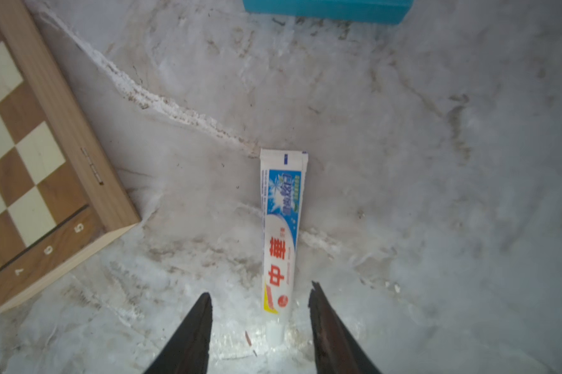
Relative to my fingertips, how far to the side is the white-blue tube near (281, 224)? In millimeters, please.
11 to the right
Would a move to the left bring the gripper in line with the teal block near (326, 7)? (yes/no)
No.
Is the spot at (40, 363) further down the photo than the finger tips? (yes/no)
Yes.
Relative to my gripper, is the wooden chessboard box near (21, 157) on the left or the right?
left
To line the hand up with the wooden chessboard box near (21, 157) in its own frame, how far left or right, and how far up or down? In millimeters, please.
141 to the left, 44 up
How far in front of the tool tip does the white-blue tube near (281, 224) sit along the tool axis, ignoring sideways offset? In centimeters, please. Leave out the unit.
3.7
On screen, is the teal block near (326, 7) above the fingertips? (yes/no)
Yes.
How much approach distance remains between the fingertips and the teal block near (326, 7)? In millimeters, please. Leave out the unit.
84
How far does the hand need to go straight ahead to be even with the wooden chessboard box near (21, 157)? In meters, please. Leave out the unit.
0.053
